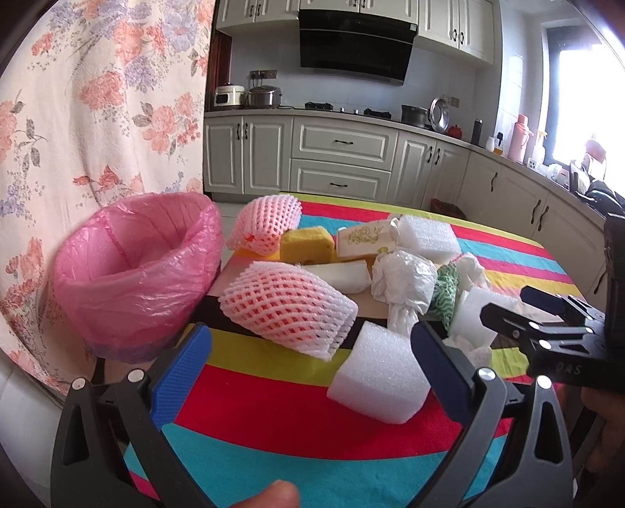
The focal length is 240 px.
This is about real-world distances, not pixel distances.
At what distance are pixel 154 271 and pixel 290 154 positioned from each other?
1651mm

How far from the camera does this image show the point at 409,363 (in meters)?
0.15

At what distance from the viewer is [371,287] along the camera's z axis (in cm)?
28.6

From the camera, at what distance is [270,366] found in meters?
0.20

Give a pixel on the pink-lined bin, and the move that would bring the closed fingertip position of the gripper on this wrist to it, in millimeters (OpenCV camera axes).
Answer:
(137, 274), offset (-154, -20, 43)

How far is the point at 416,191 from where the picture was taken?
1.65 metres

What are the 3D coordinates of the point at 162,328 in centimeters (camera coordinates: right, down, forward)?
(-15.3, 7.4, 20.8)

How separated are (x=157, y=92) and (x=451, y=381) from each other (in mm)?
589

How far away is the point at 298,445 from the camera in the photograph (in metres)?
0.14

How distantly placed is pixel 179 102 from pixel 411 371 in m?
0.64

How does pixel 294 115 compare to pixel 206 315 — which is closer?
pixel 206 315

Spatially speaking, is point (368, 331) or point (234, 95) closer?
point (368, 331)

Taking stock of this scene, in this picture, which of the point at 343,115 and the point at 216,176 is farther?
the point at 216,176

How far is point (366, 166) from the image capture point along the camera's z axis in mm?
1619

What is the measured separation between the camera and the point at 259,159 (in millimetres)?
1696

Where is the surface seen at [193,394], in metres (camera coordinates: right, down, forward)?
(-0.103, 0.119, 0.167)

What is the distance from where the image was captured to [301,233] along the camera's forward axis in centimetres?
29.3

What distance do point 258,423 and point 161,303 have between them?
0.14m
